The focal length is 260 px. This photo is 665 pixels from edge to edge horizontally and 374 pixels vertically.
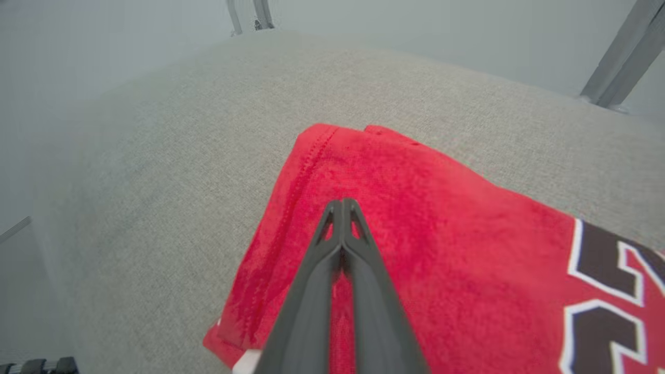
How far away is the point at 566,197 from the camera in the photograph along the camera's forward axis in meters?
0.168

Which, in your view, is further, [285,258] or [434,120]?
[434,120]

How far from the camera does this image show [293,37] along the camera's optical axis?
0.422 m

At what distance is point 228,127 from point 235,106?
0.039 m

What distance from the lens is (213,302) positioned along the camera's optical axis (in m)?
0.152

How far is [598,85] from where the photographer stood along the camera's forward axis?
15.17 inches

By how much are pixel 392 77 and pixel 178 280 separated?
0.285 meters

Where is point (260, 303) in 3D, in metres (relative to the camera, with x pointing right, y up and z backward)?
(-0.032, -0.054, -0.115)

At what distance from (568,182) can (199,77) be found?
414mm

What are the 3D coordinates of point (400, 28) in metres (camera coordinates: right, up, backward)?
(0.152, 0.349, -0.560)

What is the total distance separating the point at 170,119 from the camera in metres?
0.280

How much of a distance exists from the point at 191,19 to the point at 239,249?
2.659 feet

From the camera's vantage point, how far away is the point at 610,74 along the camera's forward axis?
0.366 meters

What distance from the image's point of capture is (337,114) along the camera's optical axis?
25.3 cm

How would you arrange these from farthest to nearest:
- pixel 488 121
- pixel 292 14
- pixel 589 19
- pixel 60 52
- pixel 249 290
pixel 292 14
pixel 60 52
pixel 589 19
pixel 488 121
pixel 249 290

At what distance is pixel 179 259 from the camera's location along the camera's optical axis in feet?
0.562

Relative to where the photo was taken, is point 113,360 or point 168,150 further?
point 168,150
